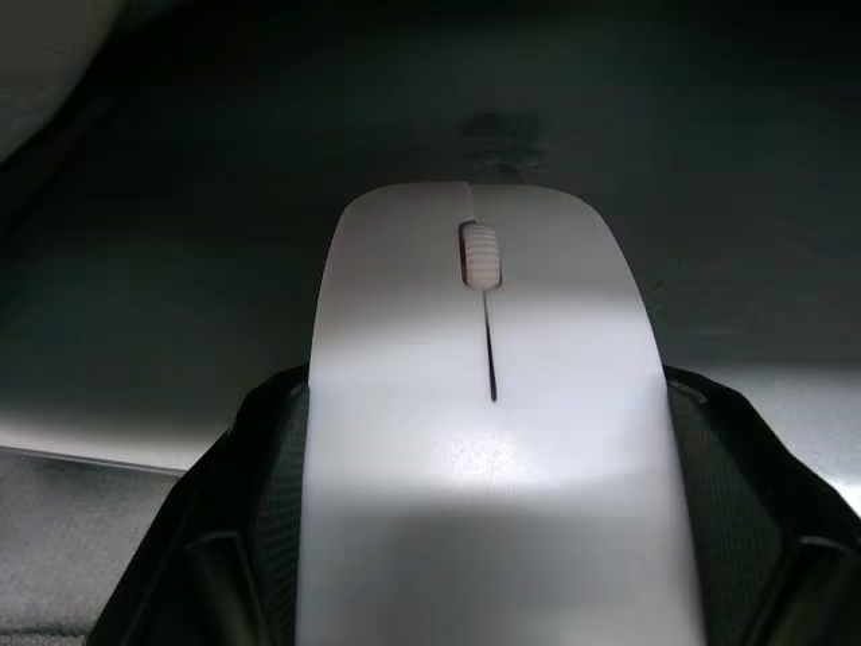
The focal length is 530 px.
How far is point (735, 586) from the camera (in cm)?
6.7
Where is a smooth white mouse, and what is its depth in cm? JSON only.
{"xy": [515, 517], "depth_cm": 7.4}
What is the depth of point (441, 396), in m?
0.080
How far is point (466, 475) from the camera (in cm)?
7.6
